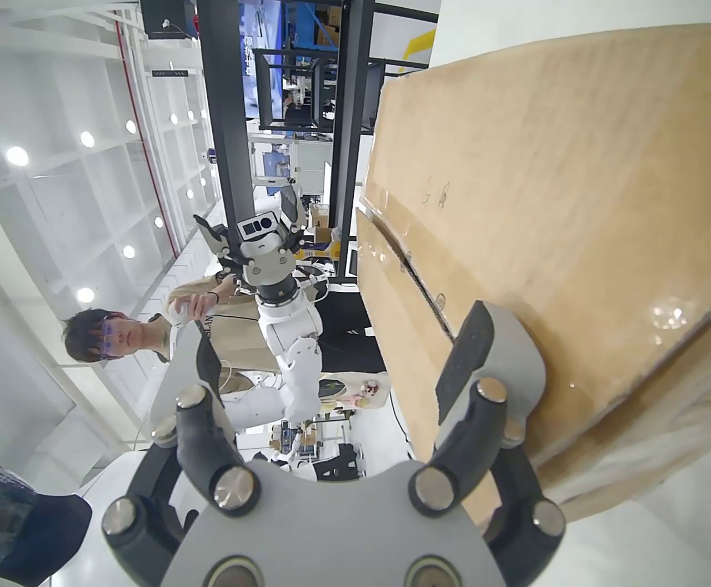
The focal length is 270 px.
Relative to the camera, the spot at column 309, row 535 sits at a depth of 5.1 cm.
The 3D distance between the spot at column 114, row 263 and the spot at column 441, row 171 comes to 493.0 cm.
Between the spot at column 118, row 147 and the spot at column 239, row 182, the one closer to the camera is the spot at column 239, row 182.
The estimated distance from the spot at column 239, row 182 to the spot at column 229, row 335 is 54.1 cm.
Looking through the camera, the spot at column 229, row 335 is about 98.0 cm away.
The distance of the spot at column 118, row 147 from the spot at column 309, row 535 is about 540.3 cm.
